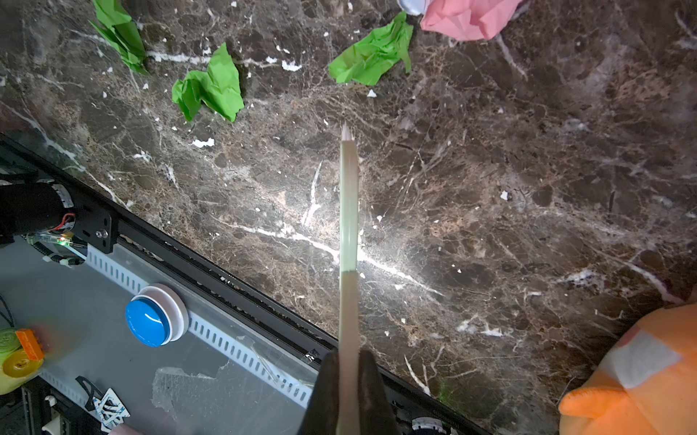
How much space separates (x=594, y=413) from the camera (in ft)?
0.647

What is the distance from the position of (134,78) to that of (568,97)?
44.6 centimetres

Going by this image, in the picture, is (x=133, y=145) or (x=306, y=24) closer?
(x=306, y=24)

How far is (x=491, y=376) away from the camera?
26.8cm

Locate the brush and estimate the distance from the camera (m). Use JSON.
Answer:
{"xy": [349, 210], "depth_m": 0.092}

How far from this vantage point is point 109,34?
10.23 inches

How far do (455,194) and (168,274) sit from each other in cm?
39.8

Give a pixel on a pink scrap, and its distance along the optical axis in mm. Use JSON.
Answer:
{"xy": [467, 18], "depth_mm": 179}

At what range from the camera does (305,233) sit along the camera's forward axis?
28.5cm

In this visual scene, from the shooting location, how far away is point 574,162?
7.96 inches

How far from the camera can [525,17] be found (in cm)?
18.8

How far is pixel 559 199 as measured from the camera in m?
0.211

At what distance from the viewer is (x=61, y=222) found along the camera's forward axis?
358 mm

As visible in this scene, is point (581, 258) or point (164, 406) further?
point (164, 406)

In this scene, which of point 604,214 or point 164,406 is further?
point 164,406

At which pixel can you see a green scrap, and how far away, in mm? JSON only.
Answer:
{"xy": [117, 33], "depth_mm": 262}

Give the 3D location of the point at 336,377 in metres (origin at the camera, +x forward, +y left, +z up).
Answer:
(0.076, 0.003, -0.044)

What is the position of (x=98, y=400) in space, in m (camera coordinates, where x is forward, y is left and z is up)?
(0.498, 0.505, -0.332)

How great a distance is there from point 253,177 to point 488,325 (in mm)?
298

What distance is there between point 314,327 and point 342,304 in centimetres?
24.9
